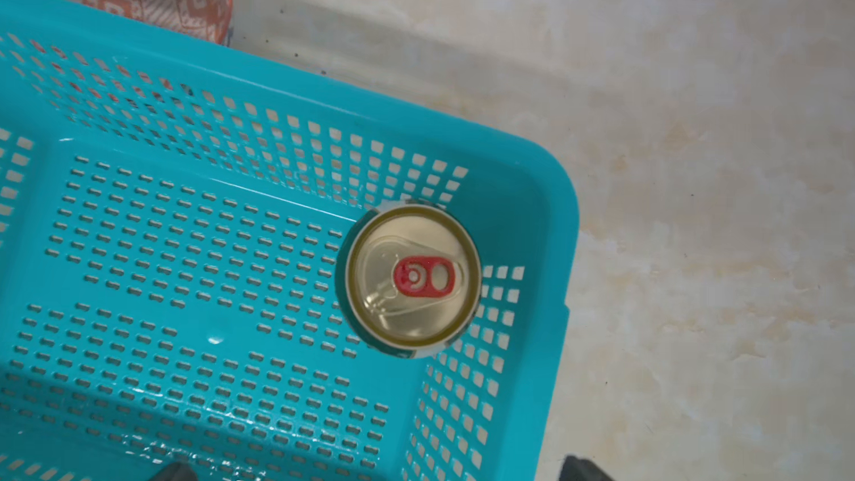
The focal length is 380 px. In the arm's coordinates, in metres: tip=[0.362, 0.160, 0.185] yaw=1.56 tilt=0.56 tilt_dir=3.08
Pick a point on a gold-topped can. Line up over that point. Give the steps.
Gold-topped can: at (411, 279)
Spot straight below the gripper: (374, 353)
Gap right in the image ≈ 0.014 m
Gap up in the image ≈ 0.044 m
Image right, in the arm's axes = (cos(yaw), sin(yaw)) = (cos(1.56), sin(1.56)) = (0.011, 1.000)
Image up, in the arm's axes = (-sin(yaw), cos(yaw)) = (-1.000, 0.011)
Move = gap right × image right + gap up × image up = 0.014 × (0.011, 1.000) + 0.044 × (-1.000, 0.011) = (-0.044, 0.014) m
Goal = tip + move = (0.362, 0.160) + (-0.044, 0.014) = (0.318, 0.174) m
Length of the move = √((-0.044)² + 0.014²) = 0.046 m
Lined up before the move (within 0.02 m)? 0.046 ≥ 0.02, so no
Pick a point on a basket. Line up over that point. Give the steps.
Basket: at (545, 242)
Spot straight below the gripper: (374, 353)
Gap right in the image ≈ 0.075 m
Gap up in the image ≈ 0.060 m
Image right, in the arm's axes = (cos(yaw), sin(yaw)) = (cos(1.56), sin(1.56)) = (0.011, 1.000)
Image up, in the arm's axes = (-sin(yaw), cos(yaw)) = (-1.000, 0.011)
Move = gap right × image right + gap up × image up = 0.075 × (0.011, 1.000) + 0.060 × (-1.000, 0.011) = (-0.059, 0.076) m
Goal = tip + move = (0.362, 0.160) + (-0.059, 0.076) = (0.303, 0.236) m
Length of the move = √((-0.059)² + 0.076²) = 0.096 m
Lined up before the move (within 0.02 m)? 0.096 ≥ 0.02, so no
